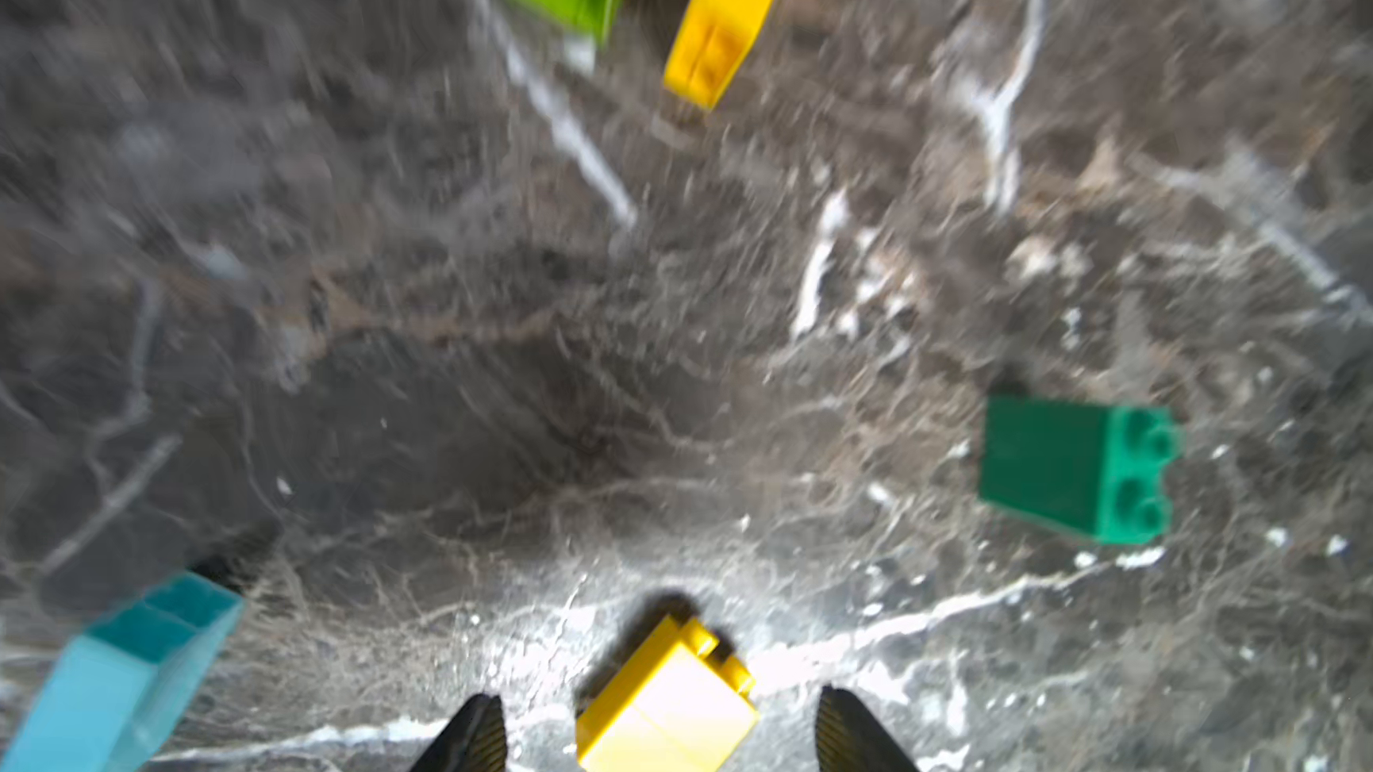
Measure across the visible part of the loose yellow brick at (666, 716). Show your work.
Real size: about 3.6 cm
Endpoints: (616, 673), (722, 765)
Size in pixels = sqrt((722 - 616)^2 + (765 - 673)^2) = 140 px
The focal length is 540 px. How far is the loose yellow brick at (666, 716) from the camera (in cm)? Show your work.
Distance = focal length * real size / size in pixels = 540 * 3.6 / 140 = 13.9 cm
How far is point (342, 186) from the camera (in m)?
0.13
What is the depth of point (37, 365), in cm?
12.2
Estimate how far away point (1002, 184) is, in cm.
16.1
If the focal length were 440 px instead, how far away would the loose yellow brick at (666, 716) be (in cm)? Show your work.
Distance = focal length * real size / size in pixels = 440 * 3.6 / 140 = 11.3 cm
